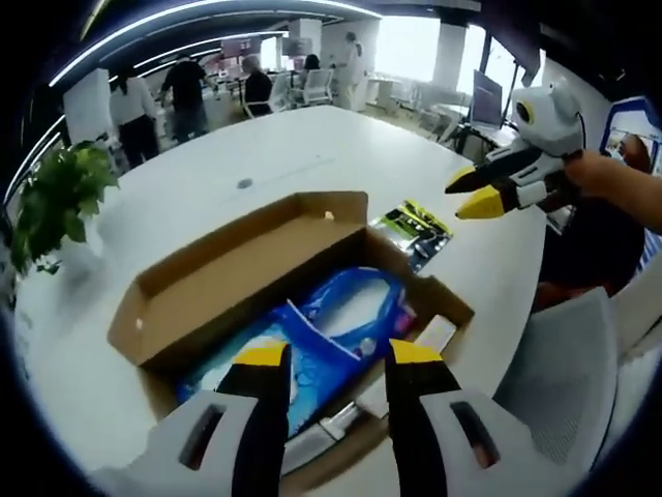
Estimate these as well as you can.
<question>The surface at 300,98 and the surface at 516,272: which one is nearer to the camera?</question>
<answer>the surface at 516,272</answer>
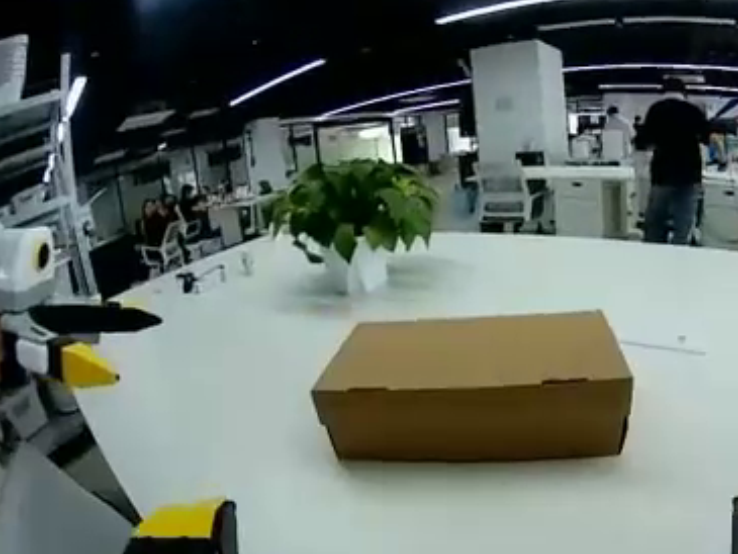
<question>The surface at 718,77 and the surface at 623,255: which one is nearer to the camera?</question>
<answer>the surface at 623,255</answer>
